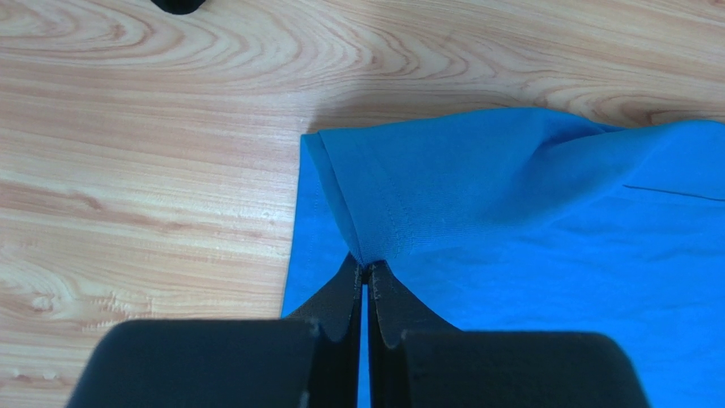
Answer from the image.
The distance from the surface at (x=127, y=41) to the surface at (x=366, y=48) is 0.140m.
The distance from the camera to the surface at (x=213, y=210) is 0.254m.
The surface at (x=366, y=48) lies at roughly 0.218m from the camera.
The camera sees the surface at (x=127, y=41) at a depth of 0.213m.
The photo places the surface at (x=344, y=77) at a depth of 0.224m.
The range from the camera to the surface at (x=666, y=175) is 0.247m.
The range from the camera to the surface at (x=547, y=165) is 0.226m.
